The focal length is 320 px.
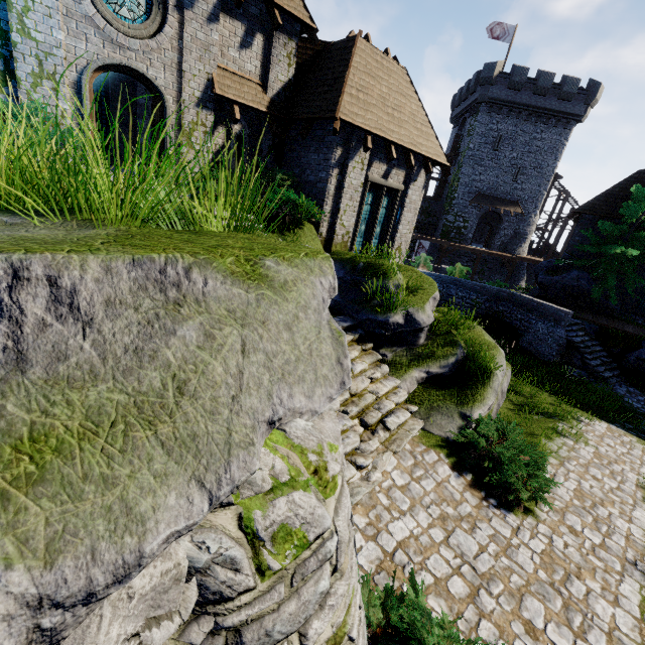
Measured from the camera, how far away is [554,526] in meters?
6.22

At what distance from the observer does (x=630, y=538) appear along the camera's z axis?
6.42m

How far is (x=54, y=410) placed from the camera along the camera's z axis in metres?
1.04

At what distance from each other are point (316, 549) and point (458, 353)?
26.1 feet

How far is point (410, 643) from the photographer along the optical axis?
10.9 feet

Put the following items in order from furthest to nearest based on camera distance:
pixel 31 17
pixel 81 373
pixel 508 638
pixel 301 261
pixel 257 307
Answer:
pixel 31 17 → pixel 508 638 → pixel 301 261 → pixel 257 307 → pixel 81 373

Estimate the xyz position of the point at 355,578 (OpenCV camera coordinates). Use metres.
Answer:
(0.23, 1.83, 2.29)

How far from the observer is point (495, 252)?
117 ft

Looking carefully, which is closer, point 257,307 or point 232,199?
point 257,307

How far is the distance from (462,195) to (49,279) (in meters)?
41.3

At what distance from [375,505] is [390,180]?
39.6ft

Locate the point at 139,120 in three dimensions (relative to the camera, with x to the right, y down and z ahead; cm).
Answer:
(-785, -867, 1384)

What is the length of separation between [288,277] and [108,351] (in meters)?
0.96

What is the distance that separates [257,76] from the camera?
11.3m

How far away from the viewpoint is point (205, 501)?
1.18 metres

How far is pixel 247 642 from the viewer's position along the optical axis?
1.40 meters

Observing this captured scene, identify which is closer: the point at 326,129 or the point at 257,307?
the point at 257,307

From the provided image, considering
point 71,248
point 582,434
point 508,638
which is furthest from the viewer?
point 582,434

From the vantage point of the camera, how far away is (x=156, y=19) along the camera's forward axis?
907 cm

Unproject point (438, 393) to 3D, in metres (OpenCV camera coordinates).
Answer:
(2.94, 1.80, 8.16)

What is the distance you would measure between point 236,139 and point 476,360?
10.8 metres

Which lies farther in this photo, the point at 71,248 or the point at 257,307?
the point at 257,307

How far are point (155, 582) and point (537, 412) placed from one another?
13324mm
